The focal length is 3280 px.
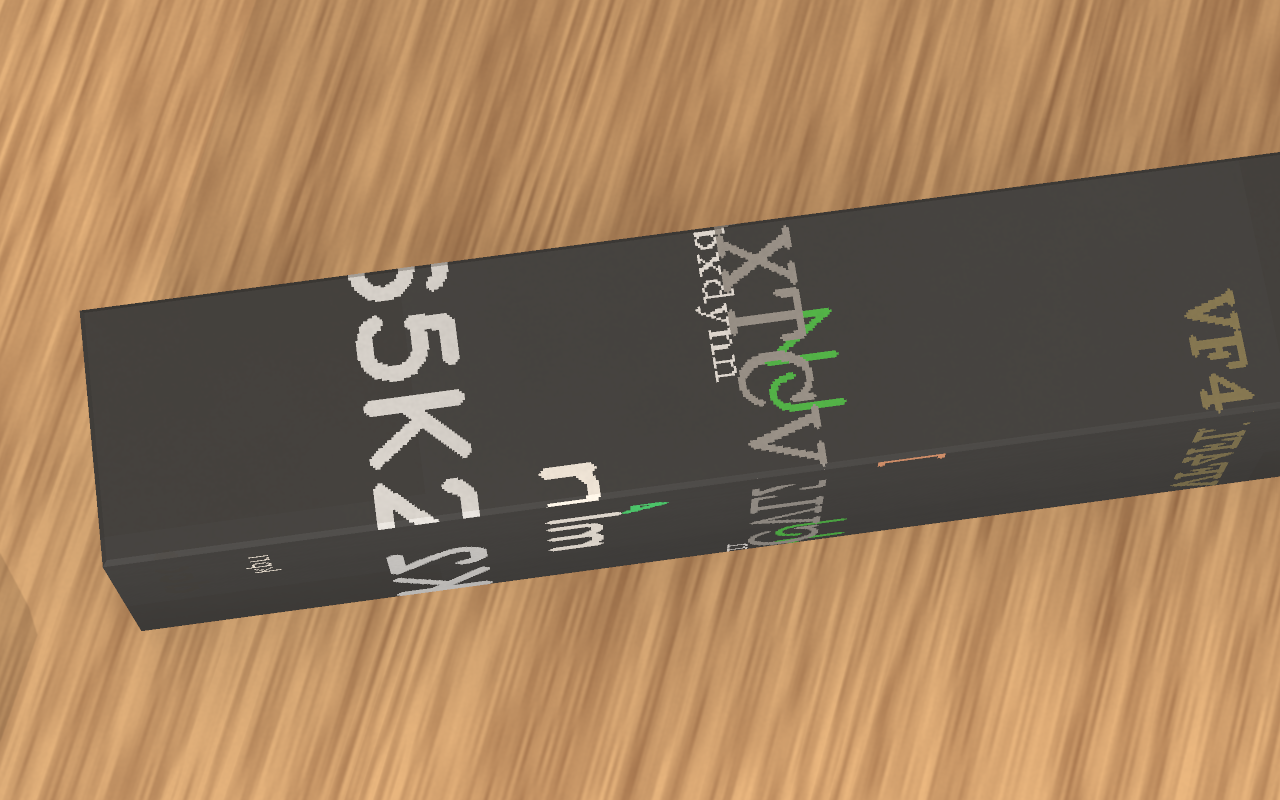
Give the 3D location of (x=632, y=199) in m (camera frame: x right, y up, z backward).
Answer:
(-0.001, 0.034, -0.561)

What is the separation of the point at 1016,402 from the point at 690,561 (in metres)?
0.066

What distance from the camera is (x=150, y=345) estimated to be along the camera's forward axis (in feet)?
1.673

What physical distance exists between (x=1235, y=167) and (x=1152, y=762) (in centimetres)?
9.7

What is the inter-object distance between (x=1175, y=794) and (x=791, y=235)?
11.0cm

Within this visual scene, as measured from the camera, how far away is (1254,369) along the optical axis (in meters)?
0.508

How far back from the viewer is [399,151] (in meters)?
0.564

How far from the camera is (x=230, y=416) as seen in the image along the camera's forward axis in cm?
50.6

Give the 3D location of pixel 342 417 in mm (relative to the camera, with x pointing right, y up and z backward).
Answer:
(-46, -3, -506)

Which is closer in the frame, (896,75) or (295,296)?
(295,296)

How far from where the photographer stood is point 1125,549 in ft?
1.774

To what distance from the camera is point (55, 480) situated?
54.6 centimetres

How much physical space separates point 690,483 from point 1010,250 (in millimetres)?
63

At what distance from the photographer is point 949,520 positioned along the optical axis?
541 millimetres

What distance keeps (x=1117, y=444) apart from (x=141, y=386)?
152mm

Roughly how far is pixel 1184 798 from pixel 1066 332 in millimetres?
80

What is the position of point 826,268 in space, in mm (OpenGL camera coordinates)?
(29, 21, -513)

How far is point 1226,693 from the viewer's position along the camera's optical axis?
533mm

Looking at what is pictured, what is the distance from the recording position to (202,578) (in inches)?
20.19

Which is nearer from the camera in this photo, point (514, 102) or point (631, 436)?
point (631, 436)

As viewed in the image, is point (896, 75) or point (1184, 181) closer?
point (1184, 181)
